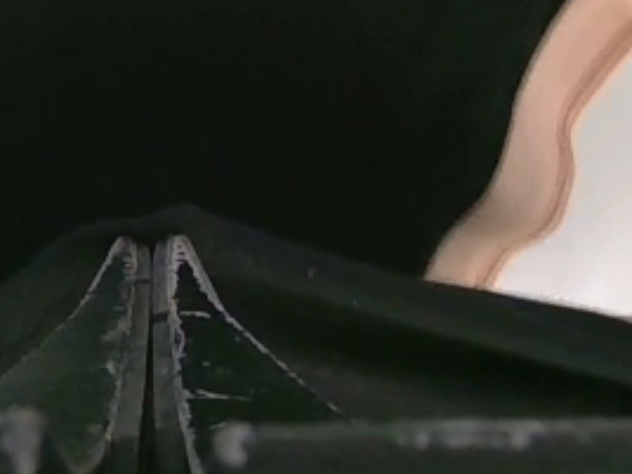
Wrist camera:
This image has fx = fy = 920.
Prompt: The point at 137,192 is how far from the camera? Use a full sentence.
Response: Seen from the camera, the point at 137,192 lies at a depth of 10in.

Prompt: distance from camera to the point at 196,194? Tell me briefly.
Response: The point at 196,194 lies at roughly 11in from the camera.

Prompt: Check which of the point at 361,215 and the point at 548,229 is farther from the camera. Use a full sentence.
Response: Comparing how far the point at 361,215 and the point at 548,229 are from the camera, the farther is the point at 548,229.

